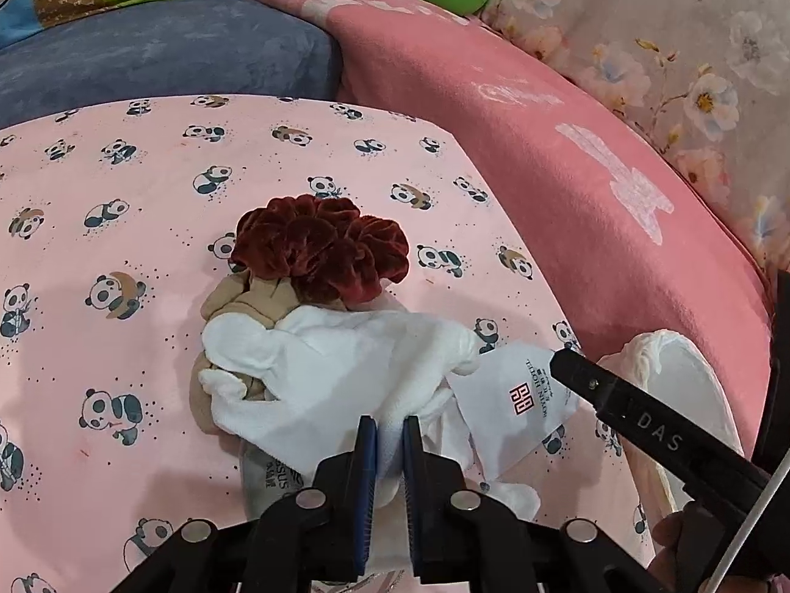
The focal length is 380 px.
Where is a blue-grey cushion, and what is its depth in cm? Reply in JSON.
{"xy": [185, 46], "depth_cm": 35.6}
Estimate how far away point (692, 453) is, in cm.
9.4
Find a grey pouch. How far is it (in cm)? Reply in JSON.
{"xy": [266, 479], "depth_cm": 15.0}
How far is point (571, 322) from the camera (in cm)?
44.6
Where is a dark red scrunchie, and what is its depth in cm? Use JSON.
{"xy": [334, 252], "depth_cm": 15.4}
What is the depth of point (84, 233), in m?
0.168
